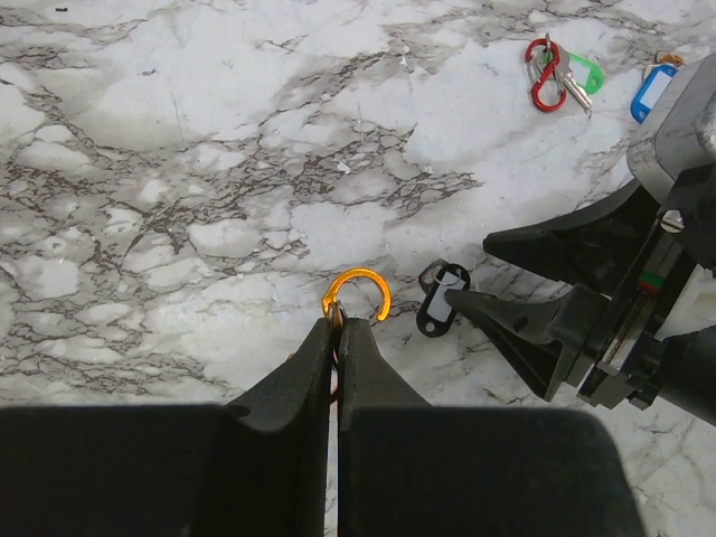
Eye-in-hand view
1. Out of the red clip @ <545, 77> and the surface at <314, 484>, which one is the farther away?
red clip @ <545, 77>
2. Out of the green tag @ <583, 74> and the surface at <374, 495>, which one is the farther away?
green tag @ <583, 74>
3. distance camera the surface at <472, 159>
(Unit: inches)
11
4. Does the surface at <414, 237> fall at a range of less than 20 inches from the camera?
Yes
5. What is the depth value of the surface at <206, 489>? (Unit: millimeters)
30
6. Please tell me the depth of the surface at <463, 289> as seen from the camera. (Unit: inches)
11
